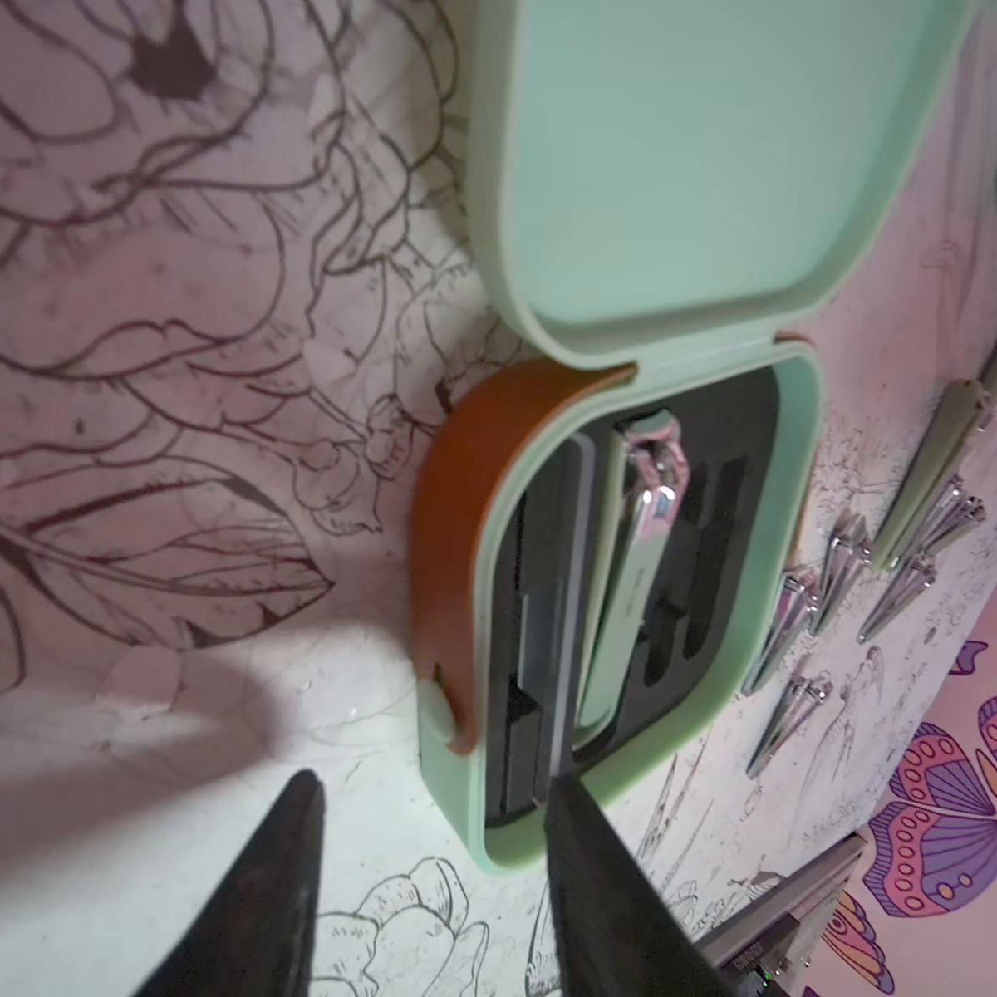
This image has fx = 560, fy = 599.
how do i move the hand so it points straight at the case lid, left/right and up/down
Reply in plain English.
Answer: Go 3.7 centimetres right and 9.2 centimetres up.
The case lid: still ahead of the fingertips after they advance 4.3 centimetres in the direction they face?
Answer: no
